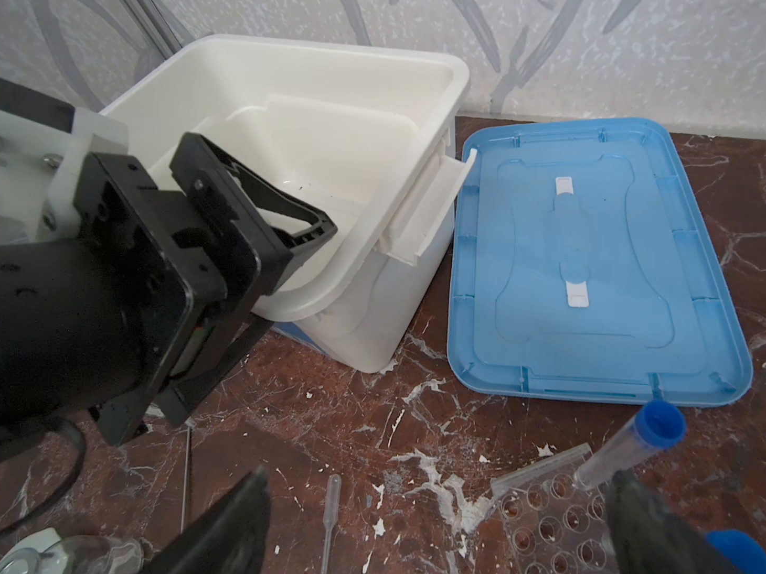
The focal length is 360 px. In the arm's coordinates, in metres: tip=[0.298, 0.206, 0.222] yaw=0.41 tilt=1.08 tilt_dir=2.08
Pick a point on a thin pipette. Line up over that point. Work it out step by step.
Thin pipette: at (329, 510)
Where the gripper would land: (477, 523)
Gap right in the image ≈ -0.117 m
Gap up in the image ≈ 0.008 m
Image right, in the arm's axes = (cos(yaw), sin(yaw)) = (cos(0.41), sin(0.41)) = (0.917, 0.399)
Image up, in the arm's axes = (-sin(yaw), cos(yaw)) = (-0.399, 0.917)
Move = gap right × image right + gap up × image up = -0.117 × (0.917, 0.399) + 0.008 × (-0.399, 0.917) = (-0.110, -0.039) m
New position = tip + move = (0.298, 0.206) + (-0.110, -0.039) = (0.188, 0.167) m
Distance to move = √((-0.110)² + (-0.039)²) = 0.117 m
Already lined up (within 0.02 m)? 0.117 ≥ 0.02, so no
